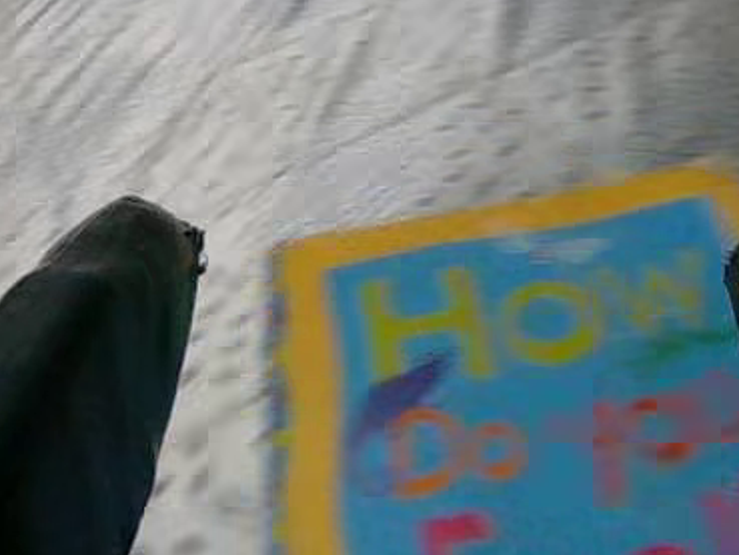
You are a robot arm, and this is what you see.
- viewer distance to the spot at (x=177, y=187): 36.3 centimetres
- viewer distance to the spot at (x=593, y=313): 25.9 centimetres
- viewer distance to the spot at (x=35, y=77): 46.7 centimetres
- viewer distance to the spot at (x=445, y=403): 24.7 centimetres
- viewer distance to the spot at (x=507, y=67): 37.0 centimetres
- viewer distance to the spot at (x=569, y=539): 21.2 centimetres
